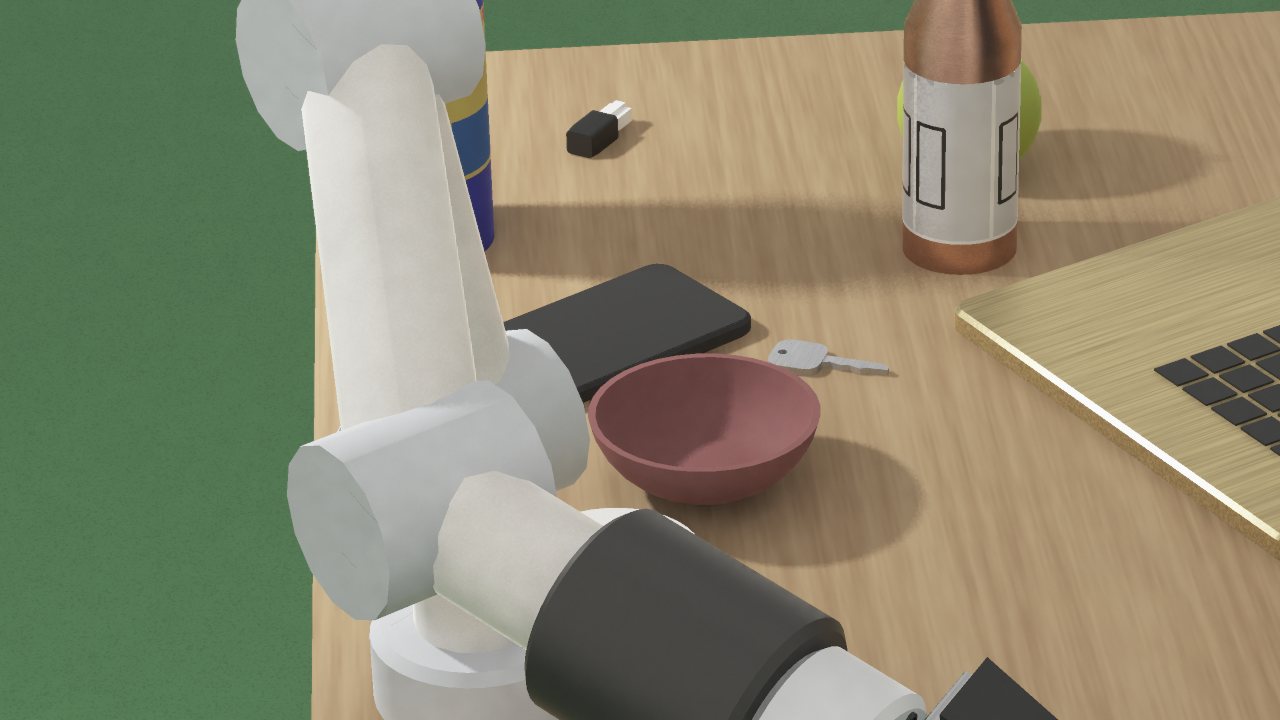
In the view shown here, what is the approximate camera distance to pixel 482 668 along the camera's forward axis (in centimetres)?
147.2

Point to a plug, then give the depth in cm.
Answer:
(597,130), 189.5 cm

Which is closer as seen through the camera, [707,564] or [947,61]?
[707,564]

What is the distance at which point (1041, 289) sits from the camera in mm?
1753

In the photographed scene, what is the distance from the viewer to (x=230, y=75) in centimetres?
347.4

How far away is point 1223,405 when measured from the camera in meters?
1.663

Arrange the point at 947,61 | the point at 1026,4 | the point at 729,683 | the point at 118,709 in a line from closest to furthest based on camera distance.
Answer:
the point at 729,683 → the point at 947,61 → the point at 118,709 → the point at 1026,4

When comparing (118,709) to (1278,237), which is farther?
(118,709)

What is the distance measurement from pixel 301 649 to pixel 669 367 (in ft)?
3.551

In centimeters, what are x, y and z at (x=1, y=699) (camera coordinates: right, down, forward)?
(-41.6, 22.1, 266.8)

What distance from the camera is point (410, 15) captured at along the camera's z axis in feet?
4.630

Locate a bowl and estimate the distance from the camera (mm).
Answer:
(704, 426), 1671 mm

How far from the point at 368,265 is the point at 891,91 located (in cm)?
64.4

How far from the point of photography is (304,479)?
1.313 meters

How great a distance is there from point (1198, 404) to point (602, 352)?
0.251 metres

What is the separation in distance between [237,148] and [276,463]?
506 millimetres

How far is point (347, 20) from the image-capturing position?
1400 mm

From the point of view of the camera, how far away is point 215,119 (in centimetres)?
340.1

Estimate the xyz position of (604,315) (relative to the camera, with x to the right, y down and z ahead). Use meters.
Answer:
(-0.015, -0.019, 1.751)
